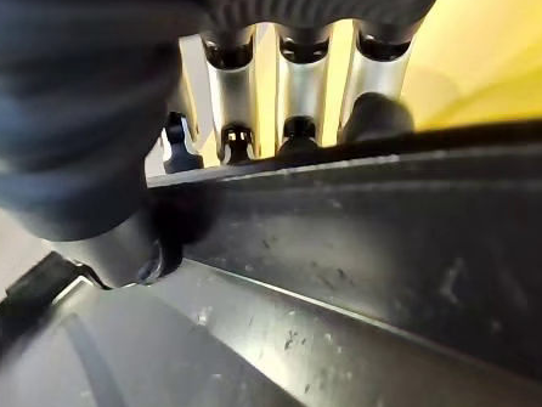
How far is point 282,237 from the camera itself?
3.27 inches

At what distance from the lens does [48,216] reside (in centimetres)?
7.5

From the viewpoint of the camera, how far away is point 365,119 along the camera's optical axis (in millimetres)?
117

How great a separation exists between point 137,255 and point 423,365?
72 mm

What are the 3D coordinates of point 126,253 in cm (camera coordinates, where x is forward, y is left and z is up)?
(9.8, 3.6, -1.3)

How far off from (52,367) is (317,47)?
154 mm

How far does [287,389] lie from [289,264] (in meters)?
0.025

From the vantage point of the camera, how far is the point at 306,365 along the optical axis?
0.077m

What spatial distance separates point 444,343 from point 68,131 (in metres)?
0.071

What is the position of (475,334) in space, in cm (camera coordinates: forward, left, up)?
(6.2, -3.3, -2.1)

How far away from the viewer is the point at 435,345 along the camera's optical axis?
67 millimetres

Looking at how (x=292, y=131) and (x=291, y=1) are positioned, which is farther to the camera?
(x=292, y=131)

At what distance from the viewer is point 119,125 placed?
2.61 inches

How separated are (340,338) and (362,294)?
0.010m

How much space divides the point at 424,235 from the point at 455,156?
0.047 ft

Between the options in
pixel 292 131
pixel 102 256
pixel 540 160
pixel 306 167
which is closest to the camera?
pixel 540 160

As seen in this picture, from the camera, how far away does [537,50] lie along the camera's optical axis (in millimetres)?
170

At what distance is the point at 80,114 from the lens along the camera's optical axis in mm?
59

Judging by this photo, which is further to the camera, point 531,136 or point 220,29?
point 220,29

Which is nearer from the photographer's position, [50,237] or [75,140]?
[75,140]

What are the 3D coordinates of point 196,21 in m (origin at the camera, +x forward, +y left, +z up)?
(0.060, 0.012, 0.029)

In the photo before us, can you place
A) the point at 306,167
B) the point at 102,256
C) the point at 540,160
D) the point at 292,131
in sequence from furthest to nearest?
the point at 292,131
the point at 102,256
the point at 306,167
the point at 540,160

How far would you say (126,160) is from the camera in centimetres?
7.4
